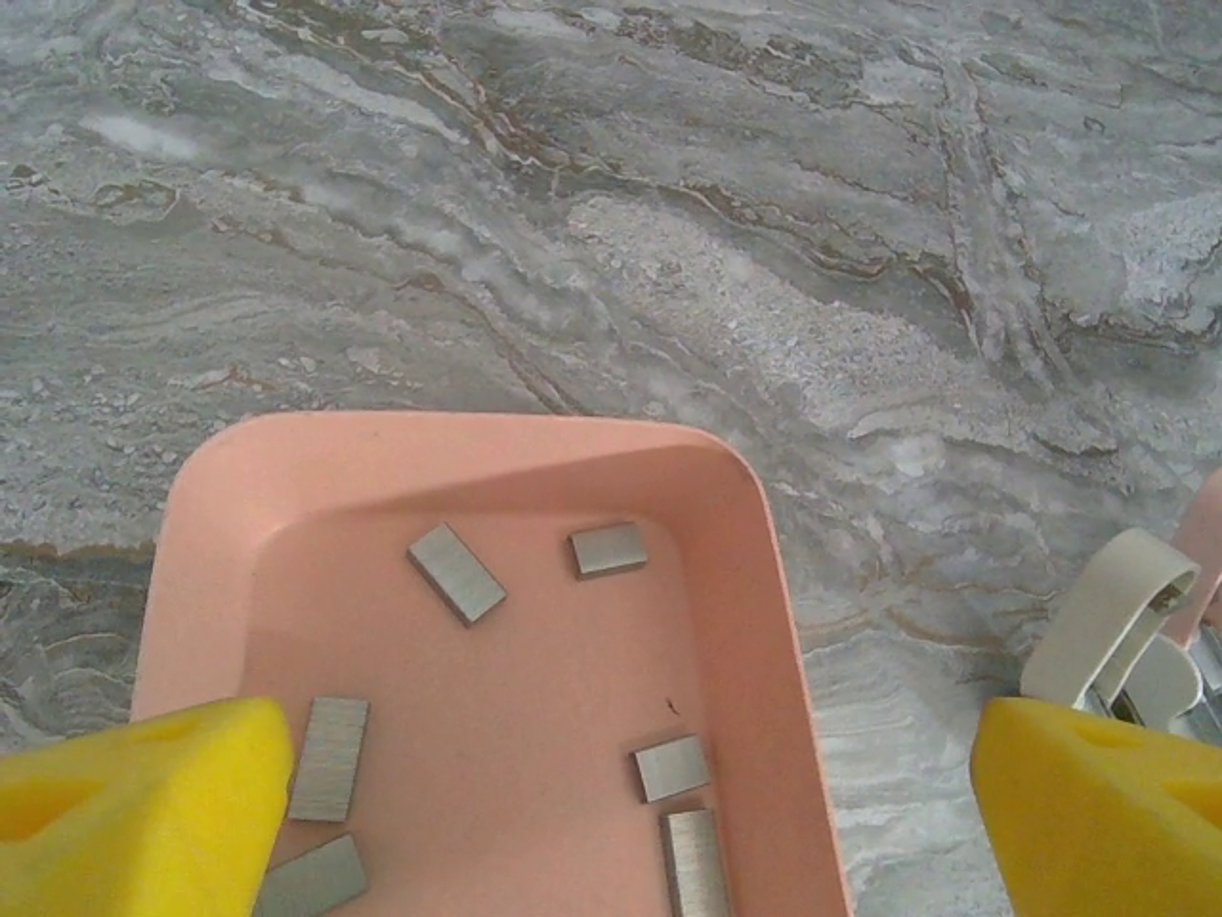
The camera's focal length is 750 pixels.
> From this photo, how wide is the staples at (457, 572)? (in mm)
About 14 mm.
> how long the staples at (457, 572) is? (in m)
About 0.026 m.
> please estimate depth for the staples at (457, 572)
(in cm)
About 19.3 cm.
